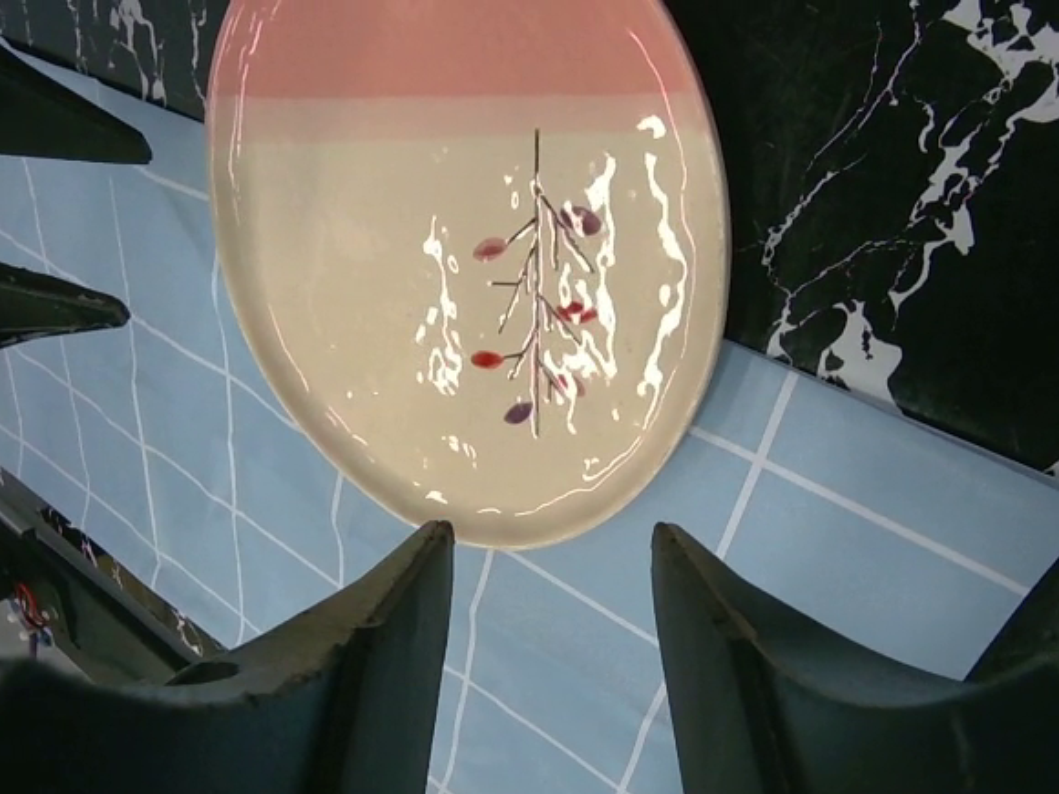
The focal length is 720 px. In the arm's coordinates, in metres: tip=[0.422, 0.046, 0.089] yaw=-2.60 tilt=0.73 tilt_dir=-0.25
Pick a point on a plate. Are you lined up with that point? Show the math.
Plate: at (468, 196)
Where the gripper would land if lowered straight down: (677, 440)
Gap right in the picture ~ -0.074 m
Gap up in the picture ~ 0.065 m
Picture right, in the arm's axes = (cos(yaw), sin(yaw)) = (cos(-2.60), sin(-2.60)) = (-0.857, -0.516)
Picture up, in the arm's axes = (-sin(yaw), cos(yaw)) = (0.516, -0.857)
Move = gap right * picture right + gap up * picture up = -0.074 * (-0.857, -0.516) + 0.065 * (0.516, -0.857) = (0.097, -0.018) m
Goal = tip + move = (0.422, 0.046) + (0.097, -0.018) = (0.519, 0.028) m
Distance to move = sqrt(0.097**2 + (-0.018)**2) = 0.099 m
Lined up (within 0.02 m)? 0.099 >= 0.02, so no
